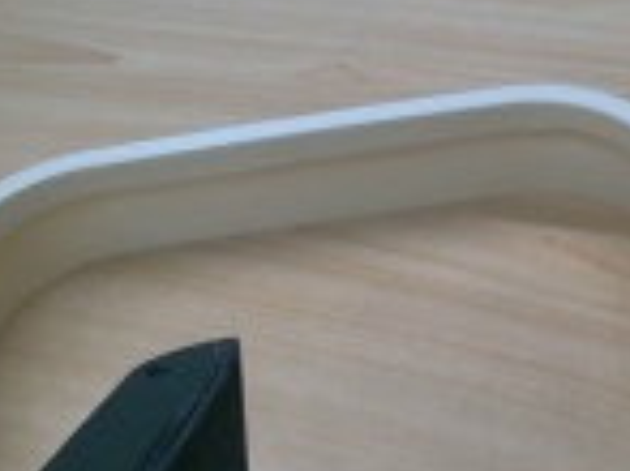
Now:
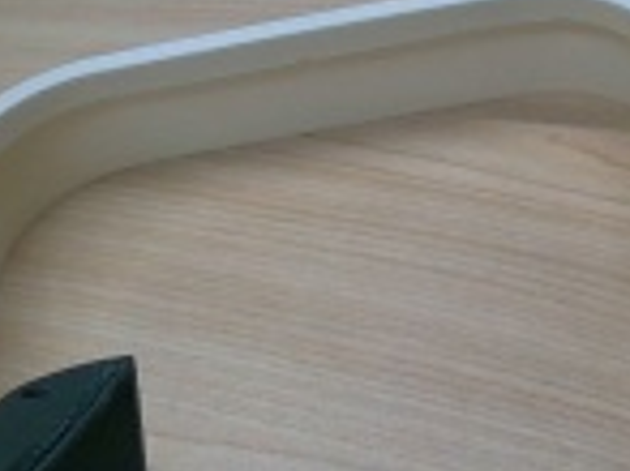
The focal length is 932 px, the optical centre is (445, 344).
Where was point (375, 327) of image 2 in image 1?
[370, 436]
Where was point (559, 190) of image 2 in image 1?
[555, 296]
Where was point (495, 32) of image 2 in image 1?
[493, 137]
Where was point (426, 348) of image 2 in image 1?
[423, 460]
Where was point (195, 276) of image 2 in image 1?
hidden
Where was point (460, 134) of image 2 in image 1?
[455, 233]
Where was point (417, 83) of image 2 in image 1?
[414, 182]
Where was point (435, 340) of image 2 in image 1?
[432, 451]
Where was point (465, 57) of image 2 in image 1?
[462, 159]
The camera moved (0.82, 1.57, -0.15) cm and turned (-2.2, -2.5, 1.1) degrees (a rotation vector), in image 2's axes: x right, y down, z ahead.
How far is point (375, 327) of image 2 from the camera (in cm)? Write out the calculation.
In image 1: (370, 436)
Lens distortion: small
With the camera's turn undone = (370, 436) rotated by (2.2, 2.5, -1.1) degrees = (412, 401)
Disparity in y = 401 − 327 = 74 px
Pixels from centre = 401 − 344 = 57 px
Depth = (focal length × move down − pixels from centre × move ahead) ÷ disparity = (932 × 1.57 − 57 × (-0.15)) ÷ 74 = (1463.24 − (-8.55)) ÷ 74 = 1471.79 ÷ 74 = 19.9 cm
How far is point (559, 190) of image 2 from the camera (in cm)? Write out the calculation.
In image 1: (555, 296)
Lens distortion: small
With the camera's turn undone = (555, 296) rotated by (2.2, 2.5, -1.1) degrees = (596, 257)
Disparity in y = 257 − 190 = 67 px
Pixels from centre = 257 − 344 = -87 px
Depth = (focal length × move down − pixels from centre × move ahead) ÷ disparity = (932 × 1.57 − (-87) × (-0.15)) ÷ 67 = (1463.24 − 13.05) ÷ 67 = 1450.19 ÷ 67 = 21.6 cm
